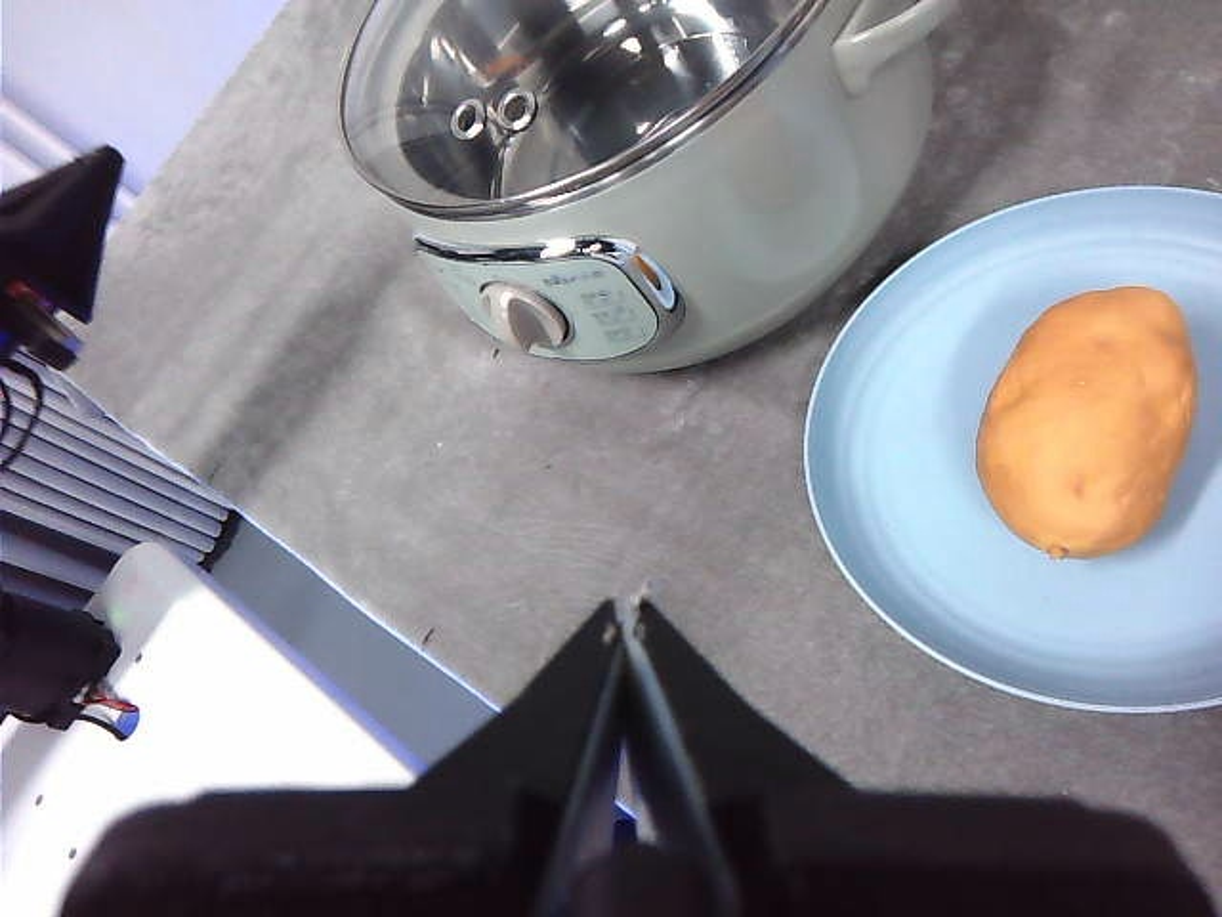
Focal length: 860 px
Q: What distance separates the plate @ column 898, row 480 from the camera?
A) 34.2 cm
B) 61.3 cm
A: A
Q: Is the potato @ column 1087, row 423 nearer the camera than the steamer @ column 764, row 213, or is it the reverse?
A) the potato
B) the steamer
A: A
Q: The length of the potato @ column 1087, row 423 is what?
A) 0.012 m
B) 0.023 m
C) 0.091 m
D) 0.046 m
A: C
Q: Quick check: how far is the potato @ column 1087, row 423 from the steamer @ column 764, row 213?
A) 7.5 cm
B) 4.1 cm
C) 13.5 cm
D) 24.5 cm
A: C
